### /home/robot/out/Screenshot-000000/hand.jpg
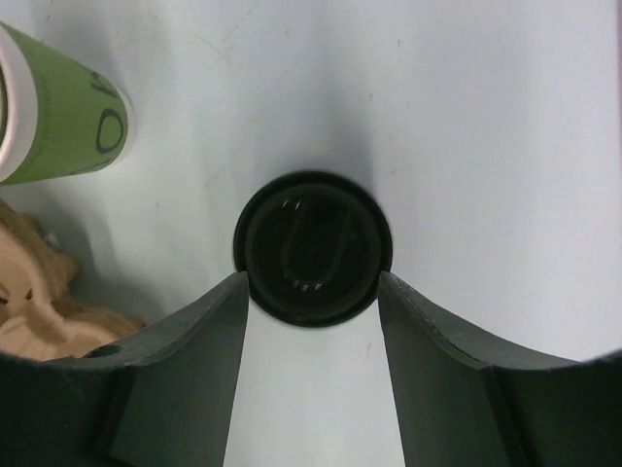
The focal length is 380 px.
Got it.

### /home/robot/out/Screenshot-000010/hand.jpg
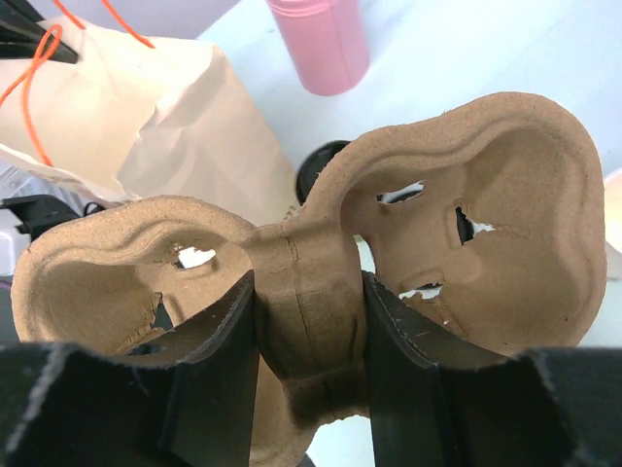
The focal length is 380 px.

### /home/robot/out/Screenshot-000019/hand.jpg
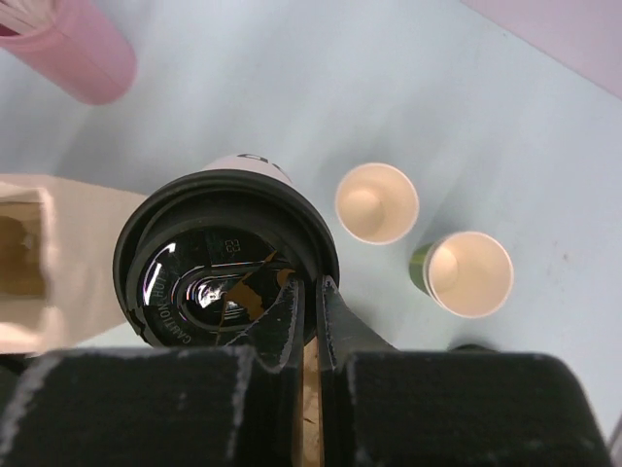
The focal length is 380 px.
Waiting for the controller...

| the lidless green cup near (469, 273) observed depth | 45.6 centimeters |
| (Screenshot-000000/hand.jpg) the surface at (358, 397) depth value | 26.7 centimeters |
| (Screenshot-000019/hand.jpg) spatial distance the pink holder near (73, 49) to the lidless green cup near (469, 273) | 50.7 centimeters |
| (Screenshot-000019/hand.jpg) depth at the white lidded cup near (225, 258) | 14.1 centimeters |
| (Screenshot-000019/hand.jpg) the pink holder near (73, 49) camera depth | 39.4 centimeters |
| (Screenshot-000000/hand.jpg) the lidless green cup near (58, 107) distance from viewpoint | 17.3 centimeters |
